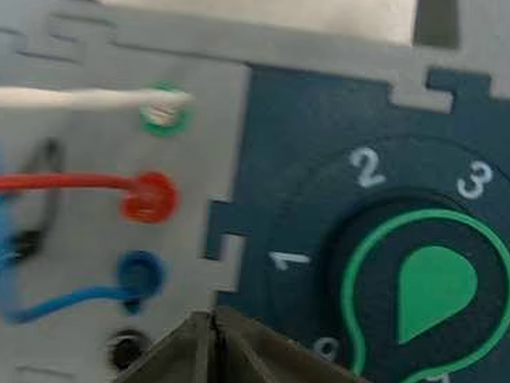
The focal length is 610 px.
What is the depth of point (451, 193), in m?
0.16
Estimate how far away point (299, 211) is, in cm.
16.6
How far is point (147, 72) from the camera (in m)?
0.16
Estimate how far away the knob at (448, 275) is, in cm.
14.3
